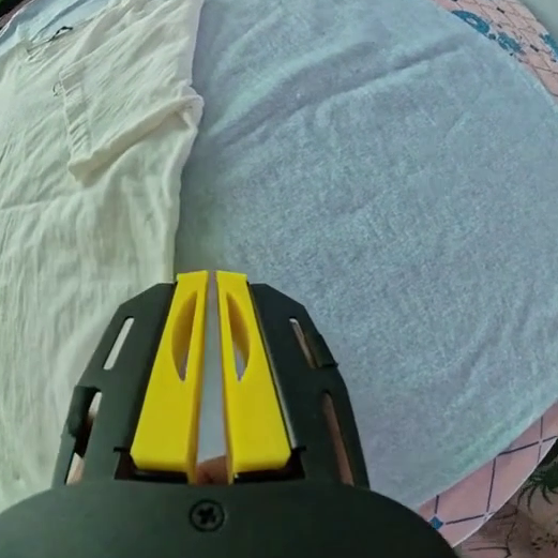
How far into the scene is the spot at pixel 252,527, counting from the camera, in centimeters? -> 4.2
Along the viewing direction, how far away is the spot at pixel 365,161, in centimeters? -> 23.0
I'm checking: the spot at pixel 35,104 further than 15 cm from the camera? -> Yes
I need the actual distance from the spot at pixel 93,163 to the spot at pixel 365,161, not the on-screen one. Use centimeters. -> 25.1
